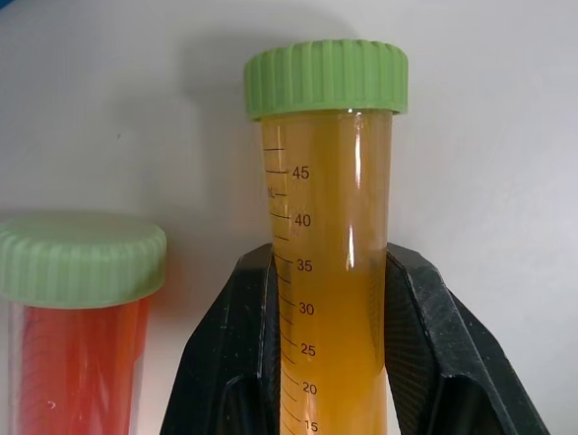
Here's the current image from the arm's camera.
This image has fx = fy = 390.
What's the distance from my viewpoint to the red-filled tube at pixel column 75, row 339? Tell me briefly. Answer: About 8.8cm.
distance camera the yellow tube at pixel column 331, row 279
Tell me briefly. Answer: Its depth is about 8.0cm.
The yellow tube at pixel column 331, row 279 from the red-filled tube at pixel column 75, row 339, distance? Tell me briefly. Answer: About 6.0cm apart.
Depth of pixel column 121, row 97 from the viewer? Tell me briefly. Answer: Roughly 9.2cm.
